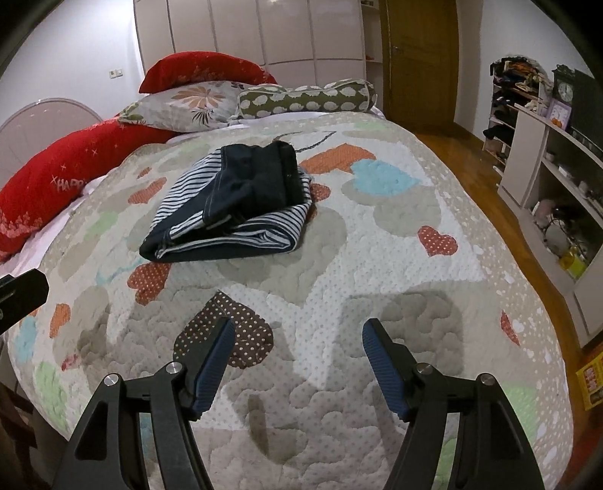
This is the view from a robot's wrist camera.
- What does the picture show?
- A bedroom with a patchwork-style quilt on a bed, a pile of dark and striped clothing on it, several pillows, and black gripper fingers in the foreground.
- How far does the camera sit from the wooden floor seen at 480,180? No need to be exact.
- 134 cm.
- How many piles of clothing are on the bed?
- One
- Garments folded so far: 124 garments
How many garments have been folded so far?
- So far, 124 garments have been folded.
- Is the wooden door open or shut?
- The wooden door is shut.
